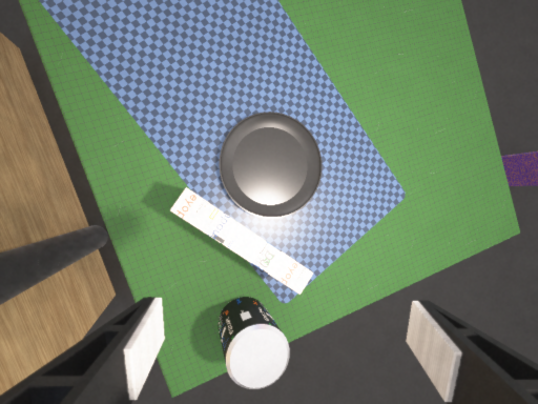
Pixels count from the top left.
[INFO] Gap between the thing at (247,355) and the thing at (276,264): 4.6 centimetres
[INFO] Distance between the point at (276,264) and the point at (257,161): 16.3 centimetres
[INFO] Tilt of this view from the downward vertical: 14 deg
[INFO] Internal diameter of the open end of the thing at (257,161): 15.0 centimetres
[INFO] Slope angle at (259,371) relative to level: 0 deg
